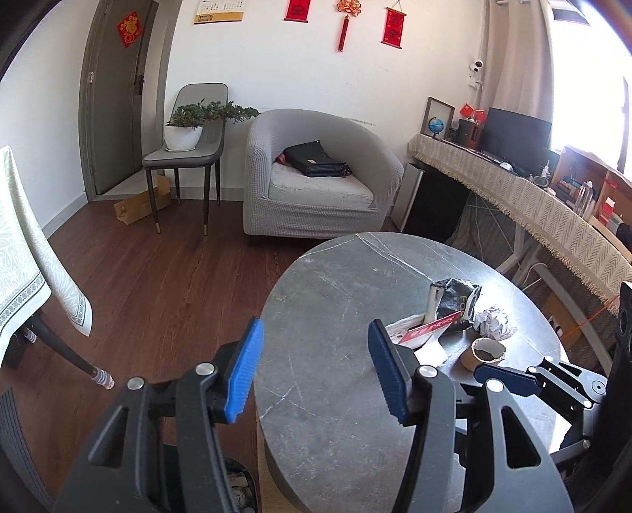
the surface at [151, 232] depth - 1170 millimeters
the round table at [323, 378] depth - 183 millimeters
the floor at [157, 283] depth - 882 millimeters
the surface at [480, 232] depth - 1391 millimeters
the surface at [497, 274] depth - 377 millimeters
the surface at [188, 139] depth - 1020 millimeters
